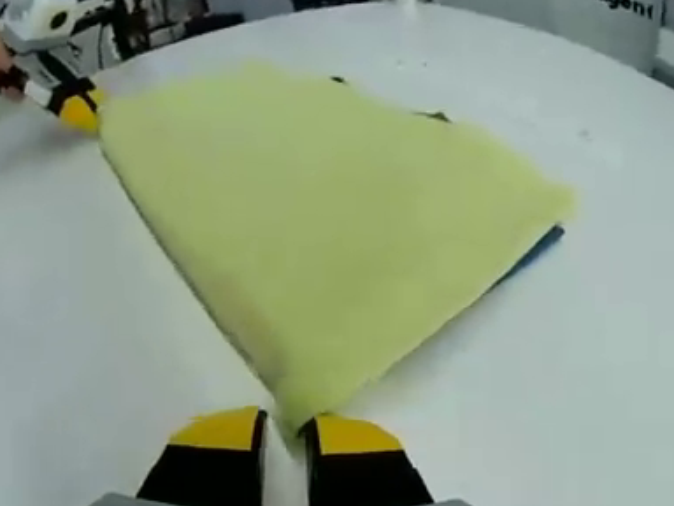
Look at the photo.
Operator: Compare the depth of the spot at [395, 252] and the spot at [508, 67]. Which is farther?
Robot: the spot at [508, 67]
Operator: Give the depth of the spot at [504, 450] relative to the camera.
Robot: 0.112 m
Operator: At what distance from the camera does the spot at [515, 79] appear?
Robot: 0.384 m
